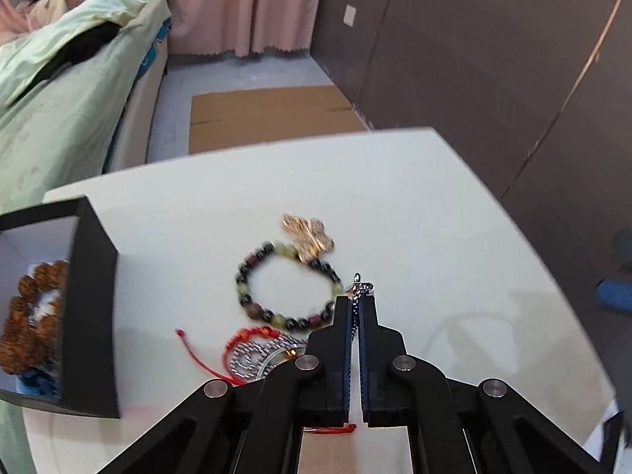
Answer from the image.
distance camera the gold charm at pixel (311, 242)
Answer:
About 201 millimeters
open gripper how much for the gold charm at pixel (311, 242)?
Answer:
About 24 millimeters
